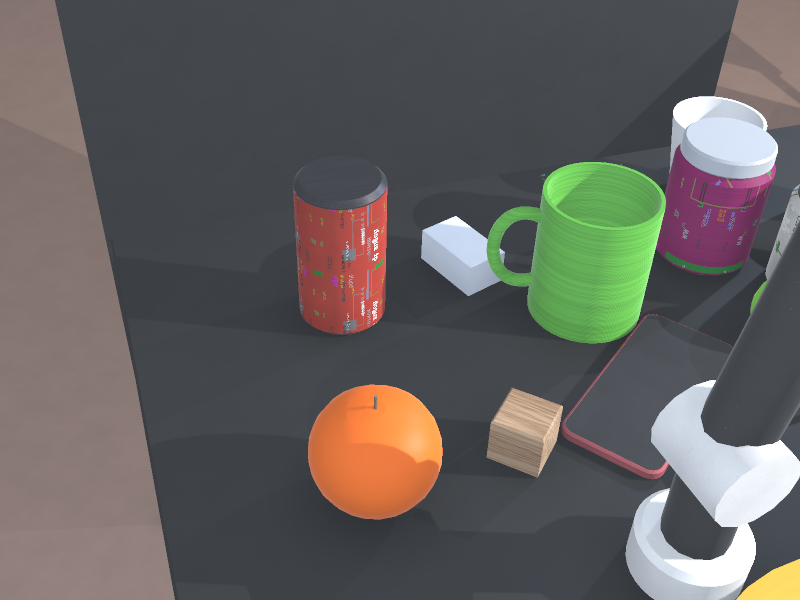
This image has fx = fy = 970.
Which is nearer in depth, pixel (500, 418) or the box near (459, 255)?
pixel (500, 418)
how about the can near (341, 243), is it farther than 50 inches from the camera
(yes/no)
No.
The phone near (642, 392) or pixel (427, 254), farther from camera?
Farther: pixel (427, 254)
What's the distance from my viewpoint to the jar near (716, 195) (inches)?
Its depth is about 29.2 inches.
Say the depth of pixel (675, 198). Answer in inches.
30.3 inches or so.
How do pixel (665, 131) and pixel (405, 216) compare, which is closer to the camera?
Should be pixel (405, 216).
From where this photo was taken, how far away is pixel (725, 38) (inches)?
Roughly 50.5 inches from the viewpoint.
